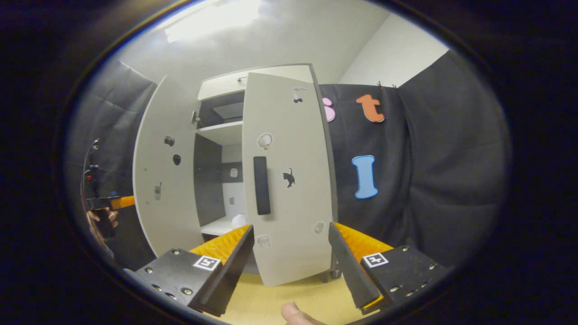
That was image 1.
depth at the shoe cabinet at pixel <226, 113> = 654 millimetres
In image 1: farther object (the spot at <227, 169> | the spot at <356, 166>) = the spot at <356, 166>
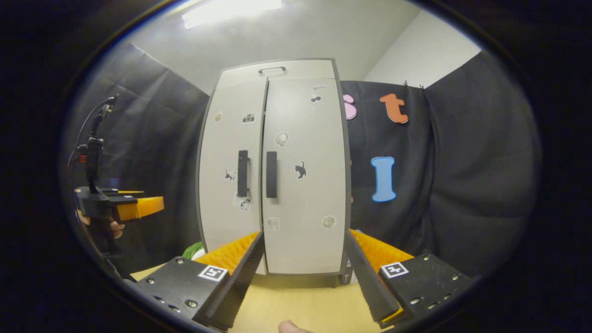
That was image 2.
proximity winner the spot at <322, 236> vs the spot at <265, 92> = the spot at <322, 236>
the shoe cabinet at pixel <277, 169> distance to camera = 477 millimetres
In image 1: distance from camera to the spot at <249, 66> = 1457 millimetres
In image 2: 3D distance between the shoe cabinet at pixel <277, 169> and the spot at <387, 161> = 736 millimetres
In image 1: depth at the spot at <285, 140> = 392 millimetres
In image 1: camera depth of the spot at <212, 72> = 1354 millimetres
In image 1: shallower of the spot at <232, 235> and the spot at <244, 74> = the spot at <232, 235>
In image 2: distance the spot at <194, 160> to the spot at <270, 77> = 626 millimetres
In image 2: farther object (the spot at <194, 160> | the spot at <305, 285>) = the spot at <194, 160>
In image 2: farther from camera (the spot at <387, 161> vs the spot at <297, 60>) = the spot at <387, 161>
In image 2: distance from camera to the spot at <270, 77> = 535 millimetres
